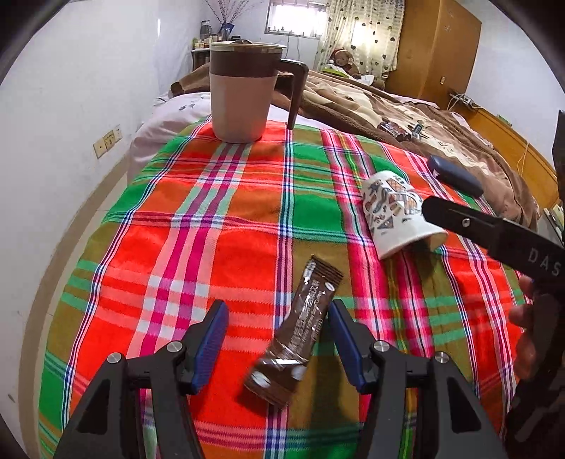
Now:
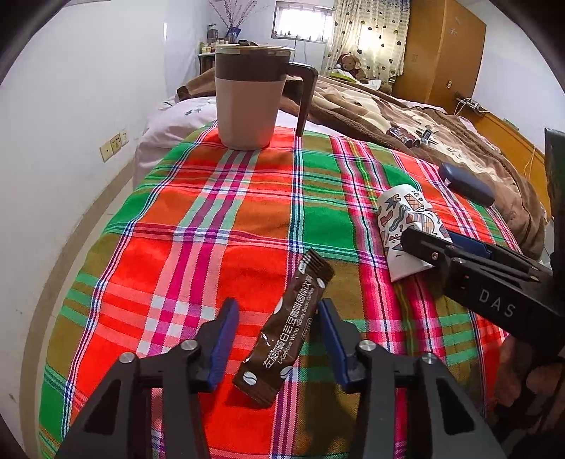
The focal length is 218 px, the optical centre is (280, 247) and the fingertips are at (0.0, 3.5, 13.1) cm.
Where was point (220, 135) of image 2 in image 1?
[214, 129]
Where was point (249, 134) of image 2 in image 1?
[242, 128]
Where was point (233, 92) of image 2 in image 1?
[226, 88]
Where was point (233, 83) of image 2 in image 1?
[226, 79]
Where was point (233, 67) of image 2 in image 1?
[227, 64]
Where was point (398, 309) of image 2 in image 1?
[385, 287]
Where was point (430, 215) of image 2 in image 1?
[412, 195]
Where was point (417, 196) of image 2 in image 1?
[398, 180]
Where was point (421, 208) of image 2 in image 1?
[403, 189]
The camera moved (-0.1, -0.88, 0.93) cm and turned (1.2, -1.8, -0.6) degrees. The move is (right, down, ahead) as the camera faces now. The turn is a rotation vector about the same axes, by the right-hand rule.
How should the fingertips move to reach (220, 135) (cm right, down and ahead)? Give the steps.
Same point in image 1: (214, 129)
Lens distortion: too large to triangulate
Estimated depth ≈ 23.9 cm
Right of the camera ≈ -7.4 cm
Down from the camera ≈ -14.1 cm
Offset = (right, down, depth) - fingertips = (-7.4, -14.1, 23.9) - (0.0, 3.5, 13.1) = (-7.4, -17.6, 10.8) cm
Between the fingers? no
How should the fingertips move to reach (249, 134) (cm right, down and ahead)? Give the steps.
Same point in image 1: (242, 128)
Lens distortion: too large to triangulate
Estimated depth ≈ 22.7 cm
Right of the camera ≈ -3.5 cm
Down from the camera ≈ -13.1 cm
Offset = (right, down, depth) - fingertips = (-3.5, -13.1, 22.7) - (0.0, 3.5, 13.1) = (-3.5, -16.6, 9.6) cm
Between the fingers? no
